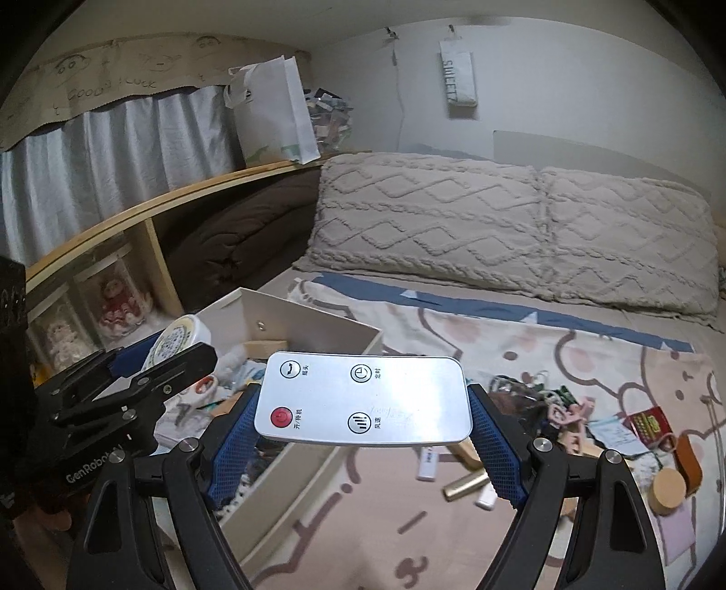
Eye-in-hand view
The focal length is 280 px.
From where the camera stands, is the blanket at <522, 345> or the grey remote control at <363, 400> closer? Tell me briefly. Pretty sure it's the grey remote control.
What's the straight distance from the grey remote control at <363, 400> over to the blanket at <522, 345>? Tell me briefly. Looks like 0.399 m.
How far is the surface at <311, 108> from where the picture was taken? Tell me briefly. It's 0.745 m away.
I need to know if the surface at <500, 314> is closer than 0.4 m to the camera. No
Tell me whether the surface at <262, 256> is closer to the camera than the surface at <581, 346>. No
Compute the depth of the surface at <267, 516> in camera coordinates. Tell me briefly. 0.182 m or so.
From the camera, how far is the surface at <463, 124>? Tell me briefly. Depth: 0.909 m.
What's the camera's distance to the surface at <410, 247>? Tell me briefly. It's roughly 0.676 m from the lens.
